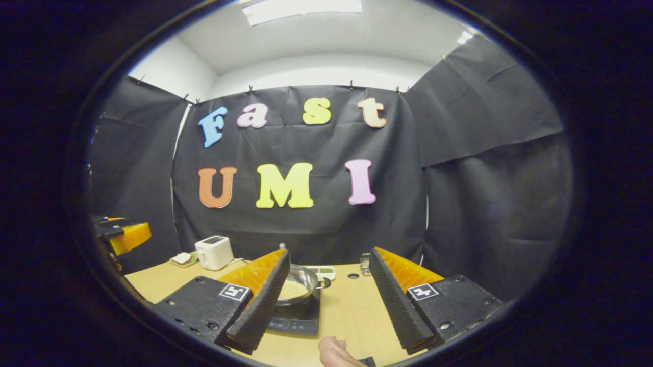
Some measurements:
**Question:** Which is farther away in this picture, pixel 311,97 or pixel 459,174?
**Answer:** pixel 311,97

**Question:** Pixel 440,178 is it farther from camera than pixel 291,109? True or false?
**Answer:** false

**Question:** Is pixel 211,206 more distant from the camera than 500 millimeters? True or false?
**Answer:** true

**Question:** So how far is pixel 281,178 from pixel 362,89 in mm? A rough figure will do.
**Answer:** 1052 millimeters

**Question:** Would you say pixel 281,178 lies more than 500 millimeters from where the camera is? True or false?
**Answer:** true

